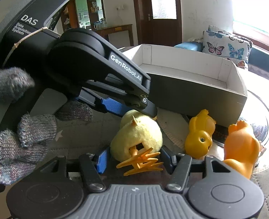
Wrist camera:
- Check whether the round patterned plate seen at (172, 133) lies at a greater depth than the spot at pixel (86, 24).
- no
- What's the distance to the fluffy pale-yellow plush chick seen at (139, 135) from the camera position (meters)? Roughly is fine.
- roughly 0.13 meters
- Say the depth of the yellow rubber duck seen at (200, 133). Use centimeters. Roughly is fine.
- roughly 16 centimeters
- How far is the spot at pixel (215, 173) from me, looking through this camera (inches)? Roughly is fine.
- roughly 2 inches
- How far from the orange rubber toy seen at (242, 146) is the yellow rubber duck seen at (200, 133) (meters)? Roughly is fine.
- roughly 0.06 meters
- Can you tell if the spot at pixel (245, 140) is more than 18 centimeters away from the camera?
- no
